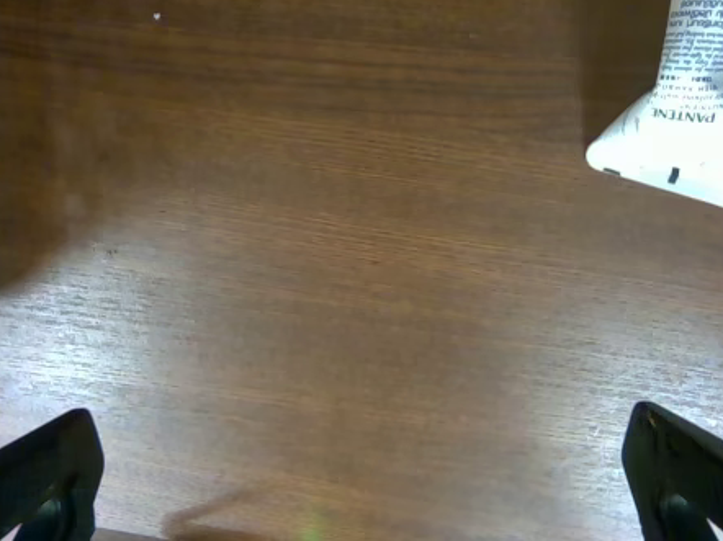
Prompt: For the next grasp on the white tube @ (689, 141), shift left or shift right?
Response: I'd say right.

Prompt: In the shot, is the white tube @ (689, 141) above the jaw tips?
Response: Yes.

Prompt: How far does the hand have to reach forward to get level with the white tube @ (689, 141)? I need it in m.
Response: 0.131 meters along the approach axis.

